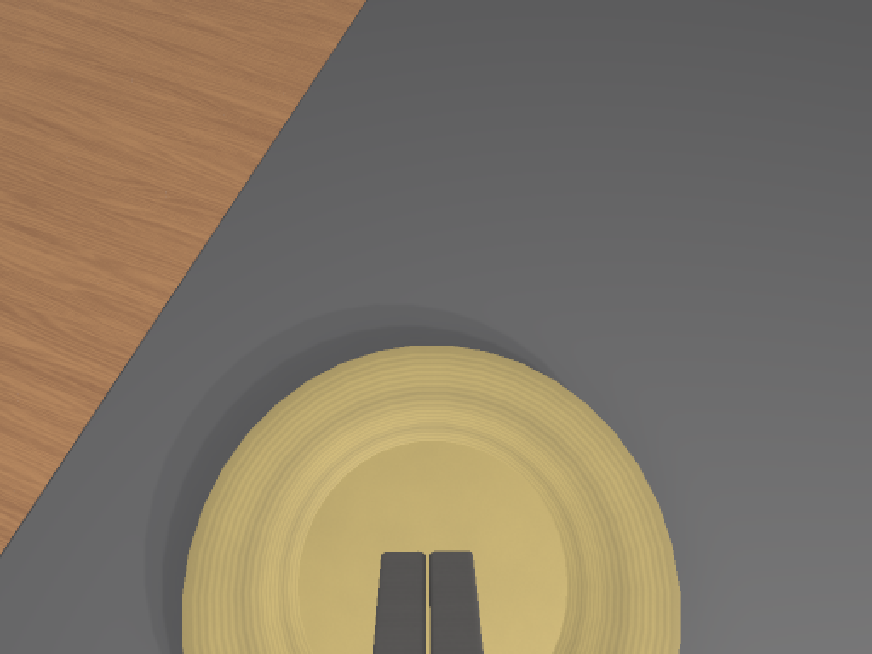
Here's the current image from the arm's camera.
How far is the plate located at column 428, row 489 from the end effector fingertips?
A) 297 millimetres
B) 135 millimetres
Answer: B
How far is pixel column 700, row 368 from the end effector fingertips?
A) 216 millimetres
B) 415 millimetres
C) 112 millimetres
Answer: A
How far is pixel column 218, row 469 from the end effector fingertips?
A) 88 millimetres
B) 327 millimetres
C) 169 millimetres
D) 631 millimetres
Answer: C
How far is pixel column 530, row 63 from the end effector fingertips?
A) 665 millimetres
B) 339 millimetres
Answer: B
